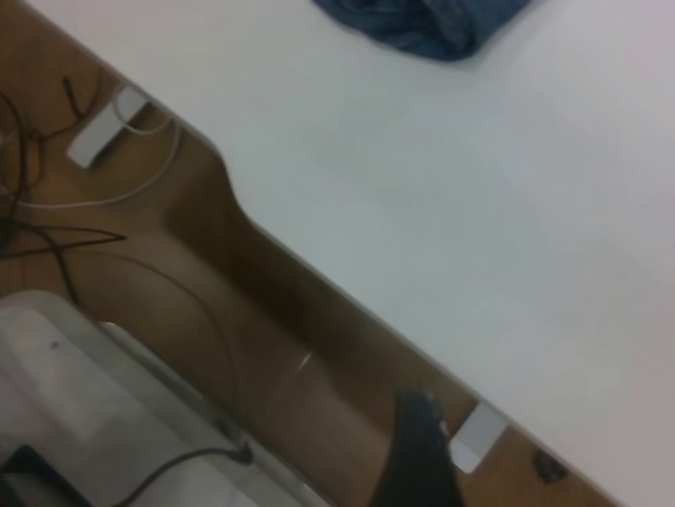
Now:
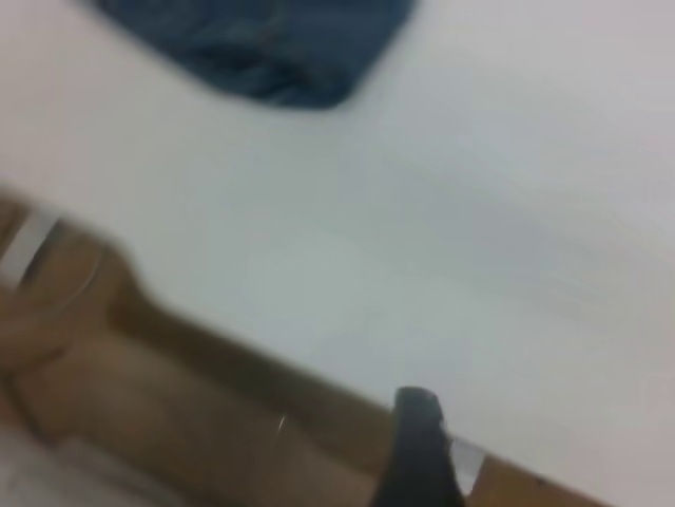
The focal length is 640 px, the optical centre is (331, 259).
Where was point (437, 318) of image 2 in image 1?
[518, 302]
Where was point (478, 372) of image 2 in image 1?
[547, 365]
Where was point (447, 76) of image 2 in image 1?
[591, 57]
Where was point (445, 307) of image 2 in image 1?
[529, 293]
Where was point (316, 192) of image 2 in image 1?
[425, 146]
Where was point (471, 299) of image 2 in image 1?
[559, 291]
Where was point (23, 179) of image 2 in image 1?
[140, 65]
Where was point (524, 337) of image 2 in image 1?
[604, 343]
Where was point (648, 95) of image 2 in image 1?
out of view
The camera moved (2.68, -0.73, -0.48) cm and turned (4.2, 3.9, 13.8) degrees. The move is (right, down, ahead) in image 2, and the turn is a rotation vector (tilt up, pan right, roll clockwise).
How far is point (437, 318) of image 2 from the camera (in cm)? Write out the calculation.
Match in image 1: (518, 302)
Lens distortion: small
Corrected for the turn = (518, 302) rotated by (-4.2, -3.9, -13.8) degrees = (483, 308)
Shift in x = 483 - 437 = 46 px
Pixels from centre = 483 - 331 = 152 px
Depth = (focal length × move right - pixels from centre × move ahead) / shift = (640 × 2.68 - 152 × (-0.48)) / 46 = (1715.2 - (-72.96)) / 46 = 1788.16 / 46 = 38.9 cm
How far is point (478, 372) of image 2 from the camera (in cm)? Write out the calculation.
Match in image 1: (547, 365)
Lens distortion: small
Corrected for the turn = (547, 365) rotated by (-4.2, -3.9, -13.8) degrees = (526, 361)
Shift in x = 526 - 478 = 48 px
Pixels from centre = 526 - 331 = 195 px
Depth = (focal length × move right - pixels from centre × move ahead) / shift = (640 × 2.68 - 195 × (-0.48)) / 48 = (1715.2 - (-93.6)) / 48 = 1808.8 / 48 = 37.7 cm
